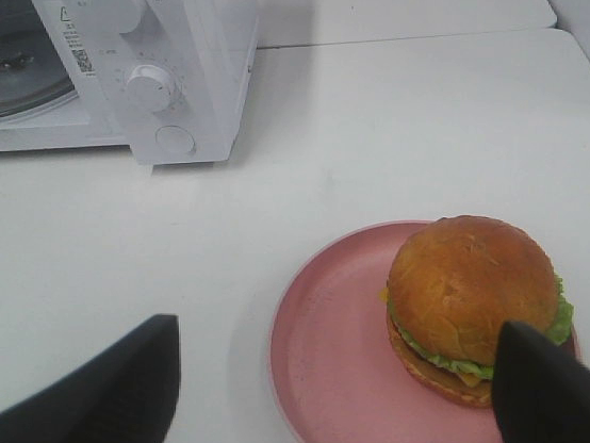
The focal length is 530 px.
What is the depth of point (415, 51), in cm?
67.7
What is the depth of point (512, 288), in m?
0.31
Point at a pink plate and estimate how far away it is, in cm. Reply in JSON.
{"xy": [329, 386], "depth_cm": 36.8}
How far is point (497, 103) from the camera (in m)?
0.59
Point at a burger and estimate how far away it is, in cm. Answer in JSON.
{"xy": [473, 305], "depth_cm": 30.5}
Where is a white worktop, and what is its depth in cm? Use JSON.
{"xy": [425, 119], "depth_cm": 57.9}
